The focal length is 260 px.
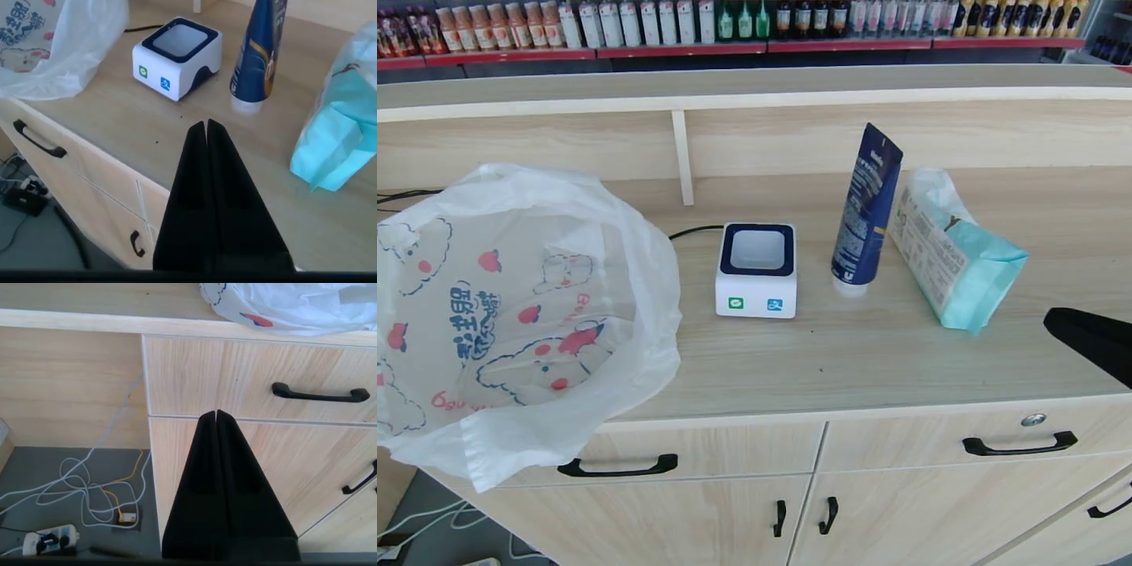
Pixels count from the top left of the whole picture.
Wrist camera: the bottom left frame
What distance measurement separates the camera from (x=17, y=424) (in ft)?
3.50

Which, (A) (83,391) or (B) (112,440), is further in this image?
(B) (112,440)

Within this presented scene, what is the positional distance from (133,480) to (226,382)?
0.90 m

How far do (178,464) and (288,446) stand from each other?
183 mm

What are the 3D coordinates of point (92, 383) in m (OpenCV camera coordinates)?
(-0.326, -0.140, 0.903)

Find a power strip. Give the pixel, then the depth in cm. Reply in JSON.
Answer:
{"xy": [52, 538], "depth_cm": 93.6}

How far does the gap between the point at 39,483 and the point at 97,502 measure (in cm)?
25.7

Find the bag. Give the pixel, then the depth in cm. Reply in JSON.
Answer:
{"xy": [316, 301], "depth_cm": 21.3}

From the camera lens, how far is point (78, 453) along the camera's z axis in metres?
1.18

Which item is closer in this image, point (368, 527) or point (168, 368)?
point (168, 368)

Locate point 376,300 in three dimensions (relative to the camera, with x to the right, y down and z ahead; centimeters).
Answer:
(15.8, -10.4, 21.1)

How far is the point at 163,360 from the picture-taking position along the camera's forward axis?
288 millimetres

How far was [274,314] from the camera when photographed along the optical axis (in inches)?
8.65

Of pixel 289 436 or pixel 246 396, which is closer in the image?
pixel 246 396

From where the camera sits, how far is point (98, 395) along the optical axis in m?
0.95

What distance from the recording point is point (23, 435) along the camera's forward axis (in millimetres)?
1121

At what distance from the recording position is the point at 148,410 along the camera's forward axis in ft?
1.15

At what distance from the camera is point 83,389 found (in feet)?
3.04

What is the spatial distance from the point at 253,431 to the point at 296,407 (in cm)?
6.8
